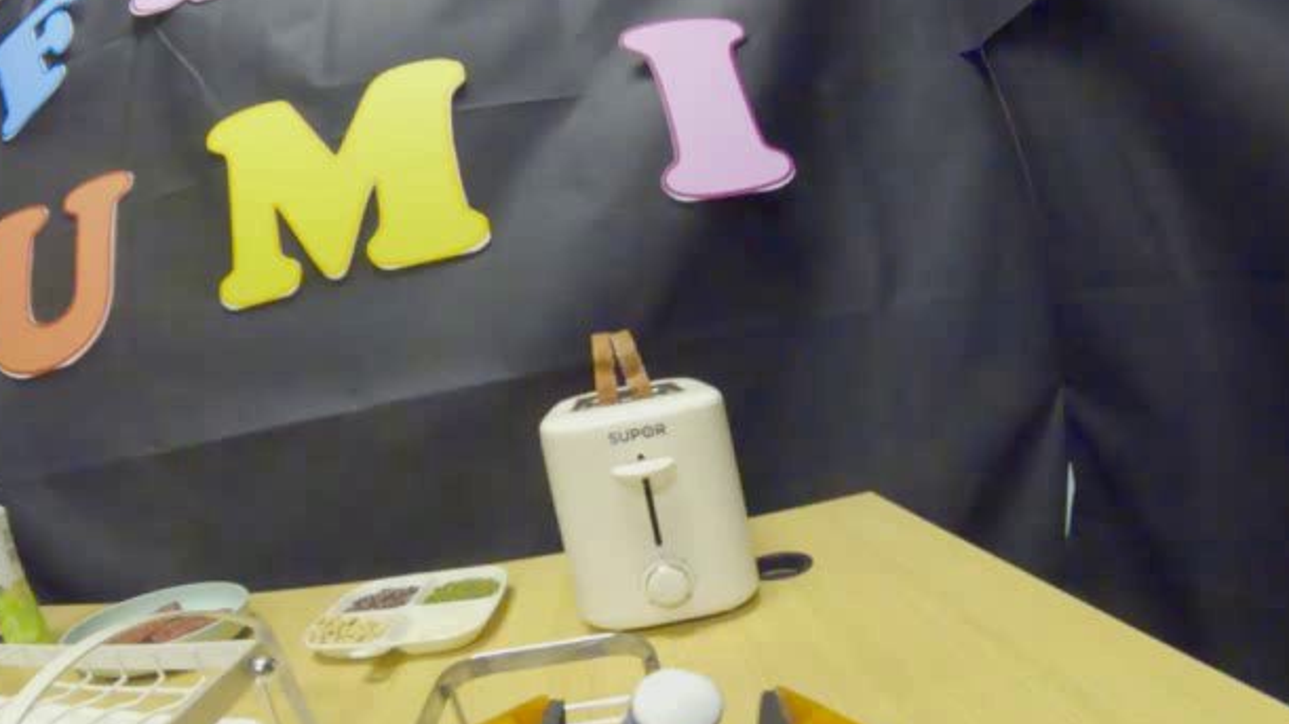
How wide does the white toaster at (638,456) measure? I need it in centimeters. 11.2
